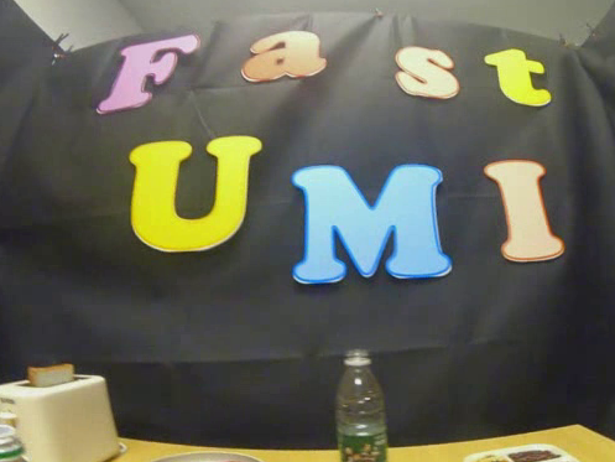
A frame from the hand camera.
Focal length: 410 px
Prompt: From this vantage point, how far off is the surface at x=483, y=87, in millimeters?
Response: around 895 mm

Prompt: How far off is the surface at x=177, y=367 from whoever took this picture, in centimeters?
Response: around 76.8 cm

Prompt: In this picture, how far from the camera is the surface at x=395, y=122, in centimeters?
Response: around 87.7 cm

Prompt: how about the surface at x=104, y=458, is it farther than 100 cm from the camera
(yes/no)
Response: no

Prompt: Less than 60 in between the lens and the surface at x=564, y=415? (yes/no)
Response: yes

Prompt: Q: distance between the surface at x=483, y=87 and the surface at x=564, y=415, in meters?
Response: around 0.919 m

